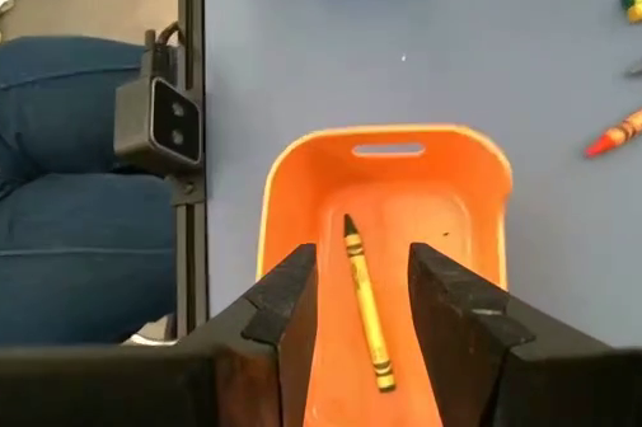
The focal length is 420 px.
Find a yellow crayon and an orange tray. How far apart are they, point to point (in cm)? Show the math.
Yellow crayon: at (384, 374), depth ≈ 20.4 cm
Orange tray: at (421, 193), depth ≈ 22.4 cm
Gap in the image plane ≈ 9.2 cm
Depth gap = 22.4 - 20.4 = 2.0 cm
Distance = sqrt(gap in the image plane^2 + depth gap^2) = sqrt(9.2^2 + 2.0^2) = 9.4 cm
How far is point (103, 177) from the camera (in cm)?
49.2
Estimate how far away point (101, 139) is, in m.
0.505
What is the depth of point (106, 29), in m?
1.409
